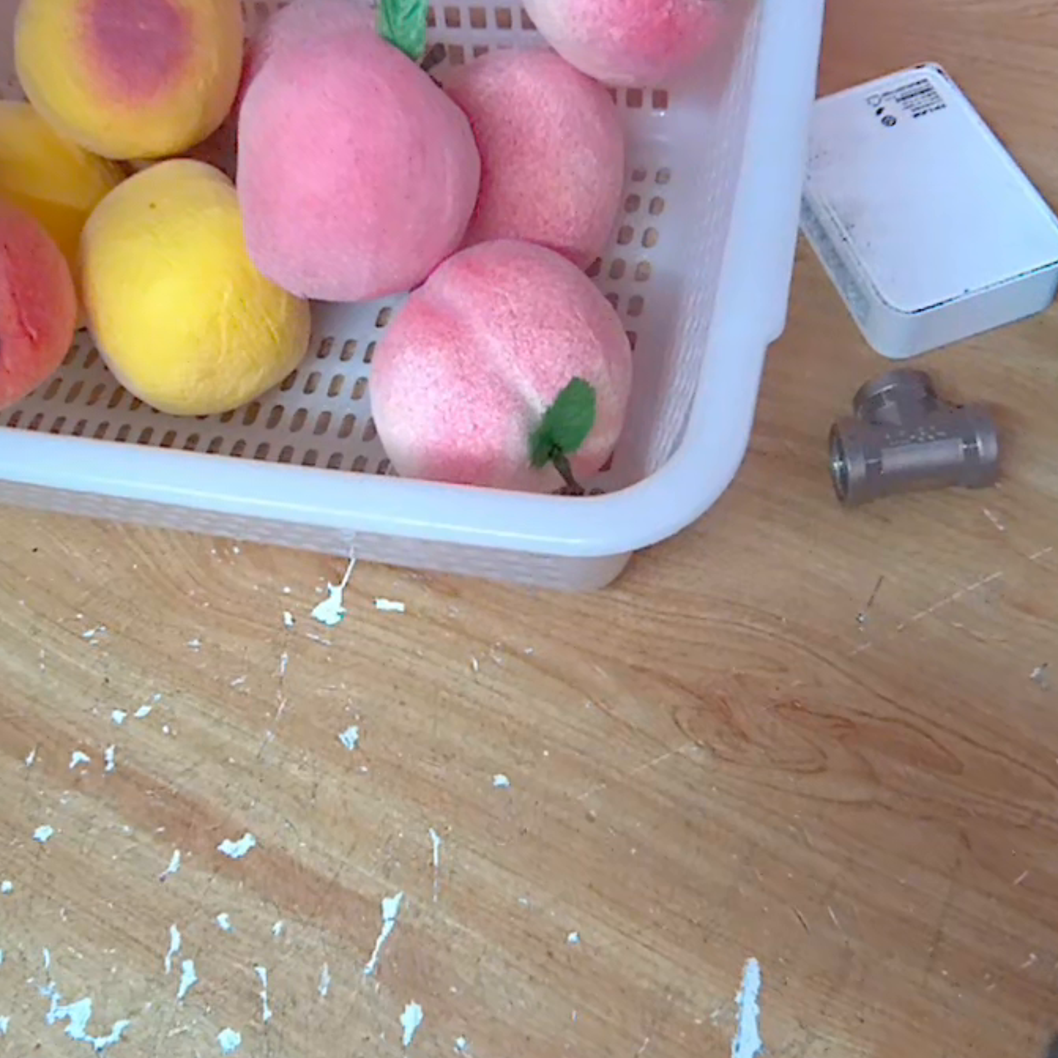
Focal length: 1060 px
What is the Euclidean distance between the small white box located at <938, 240> and the peach located at <508, 325>?
about 16.5 centimeters

Not the length, the width: how wide is the small white box located at <938, 240>?
about 7.5 centimeters

ok so the small white box located at <938, 240> and the peach located at <508, 325>, which one is further away from the camera in this shot
the small white box

